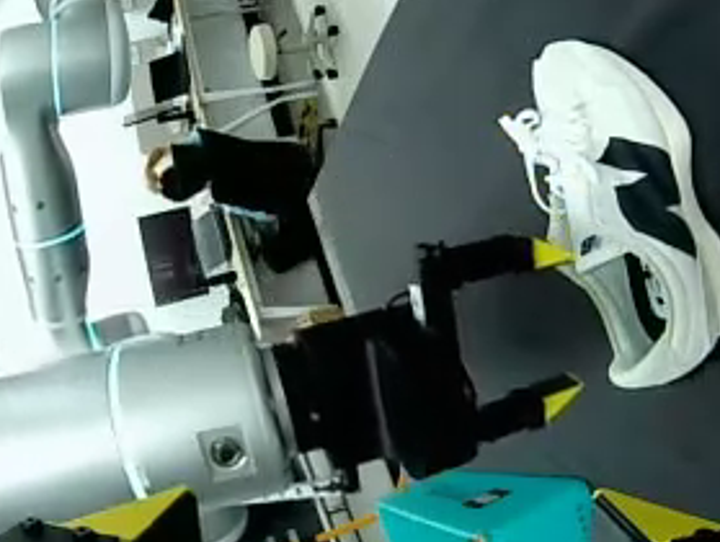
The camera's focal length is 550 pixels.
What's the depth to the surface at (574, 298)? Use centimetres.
approx. 54 cm

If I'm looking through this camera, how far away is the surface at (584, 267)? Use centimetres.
approx. 37 cm

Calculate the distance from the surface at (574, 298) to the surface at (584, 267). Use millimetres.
approx. 176 mm

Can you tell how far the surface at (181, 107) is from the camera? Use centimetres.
approx. 340 cm

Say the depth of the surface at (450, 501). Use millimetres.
approx. 710 mm

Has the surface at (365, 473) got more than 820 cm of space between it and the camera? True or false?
false

